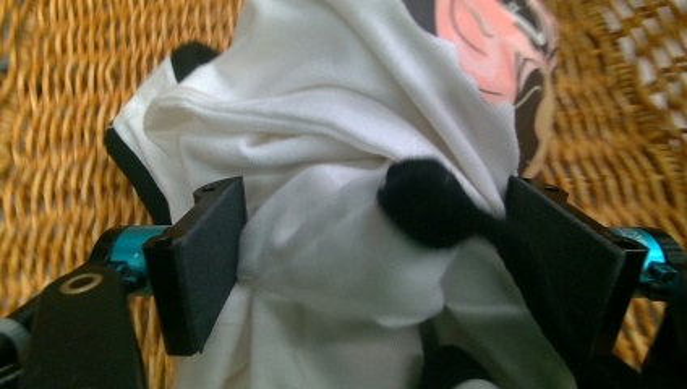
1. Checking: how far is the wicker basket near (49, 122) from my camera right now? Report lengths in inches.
8.2 in
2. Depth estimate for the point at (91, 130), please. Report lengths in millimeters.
206 mm
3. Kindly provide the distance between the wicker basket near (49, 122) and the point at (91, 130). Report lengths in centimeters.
2.7 cm
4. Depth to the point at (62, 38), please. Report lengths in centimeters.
22.4 cm
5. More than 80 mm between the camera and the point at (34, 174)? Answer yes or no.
yes
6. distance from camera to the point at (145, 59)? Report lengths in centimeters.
22.1 cm
